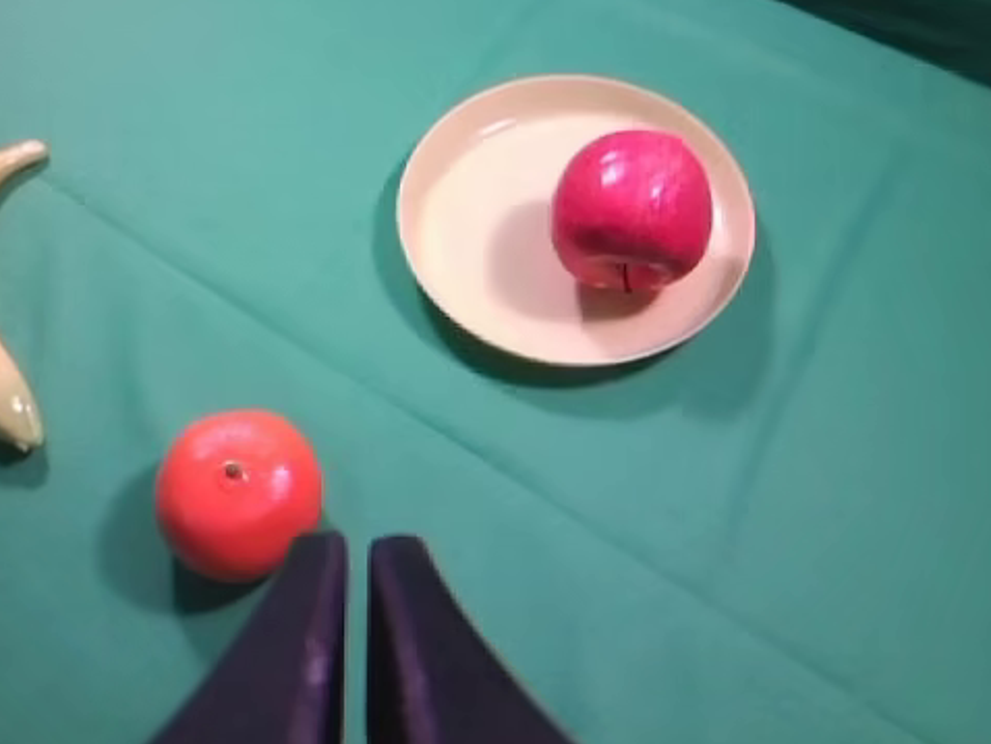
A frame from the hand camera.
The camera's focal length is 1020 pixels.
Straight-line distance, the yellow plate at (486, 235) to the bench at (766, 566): 0.206 meters.
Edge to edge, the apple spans 0.070 meters.
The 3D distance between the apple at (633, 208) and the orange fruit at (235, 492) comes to 0.206 meters.
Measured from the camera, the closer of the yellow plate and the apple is the apple.
